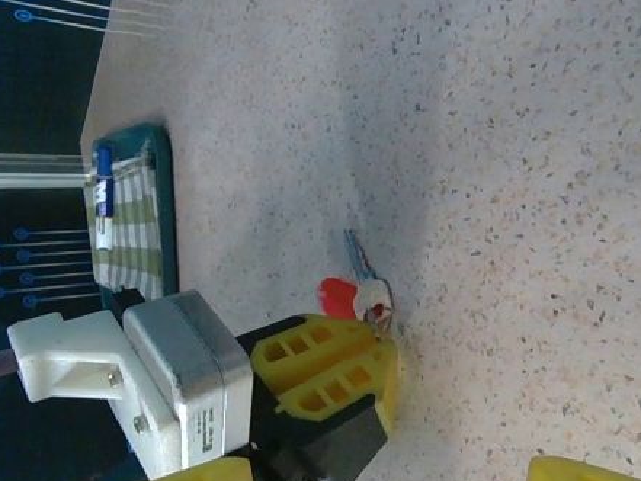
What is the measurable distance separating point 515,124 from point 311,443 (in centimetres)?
13.6

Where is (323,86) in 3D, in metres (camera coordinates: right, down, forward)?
(0.002, -0.080, 0.305)

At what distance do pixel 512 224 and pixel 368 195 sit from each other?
89 millimetres

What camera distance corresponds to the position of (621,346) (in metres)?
0.163

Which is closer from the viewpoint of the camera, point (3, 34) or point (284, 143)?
point (284, 143)

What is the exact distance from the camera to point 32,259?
919 millimetres

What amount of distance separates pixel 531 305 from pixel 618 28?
92 mm

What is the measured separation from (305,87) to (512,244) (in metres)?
0.166

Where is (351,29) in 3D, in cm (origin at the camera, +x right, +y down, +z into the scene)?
(1.5, -10.2, 28.0)

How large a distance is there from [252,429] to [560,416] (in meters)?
0.112

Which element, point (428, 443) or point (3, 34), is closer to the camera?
point (428, 443)

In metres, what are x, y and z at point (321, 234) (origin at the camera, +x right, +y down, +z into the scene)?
(0.001, -0.003, 0.315)

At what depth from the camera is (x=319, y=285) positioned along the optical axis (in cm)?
32.0

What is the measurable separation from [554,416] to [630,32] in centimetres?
12.4

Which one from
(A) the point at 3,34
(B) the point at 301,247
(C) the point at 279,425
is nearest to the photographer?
(C) the point at 279,425

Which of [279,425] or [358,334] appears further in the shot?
[358,334]

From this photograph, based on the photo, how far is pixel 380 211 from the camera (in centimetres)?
26.7

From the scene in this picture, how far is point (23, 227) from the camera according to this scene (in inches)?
36.71

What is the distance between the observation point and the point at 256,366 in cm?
23.2

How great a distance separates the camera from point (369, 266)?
0.906 ft

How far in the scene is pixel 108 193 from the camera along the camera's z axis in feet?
2.322

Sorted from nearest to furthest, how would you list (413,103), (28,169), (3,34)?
(413,103) → (3,34) → (28,169)

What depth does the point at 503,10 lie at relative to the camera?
0.650ft
